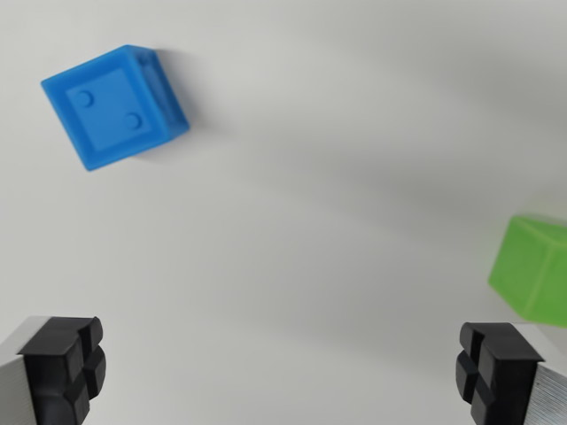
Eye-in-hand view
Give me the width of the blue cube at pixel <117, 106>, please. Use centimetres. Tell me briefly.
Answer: Width-wise, the blue cube at pixel <117, 106> comes in at 6.8 cm.
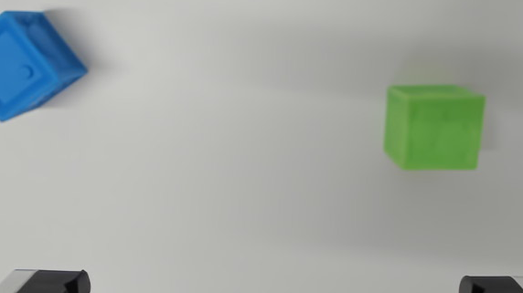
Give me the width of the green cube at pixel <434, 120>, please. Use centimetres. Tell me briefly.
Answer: Width-wise, the green cube at pixel <434, 120> comes in at 6.9 cm.
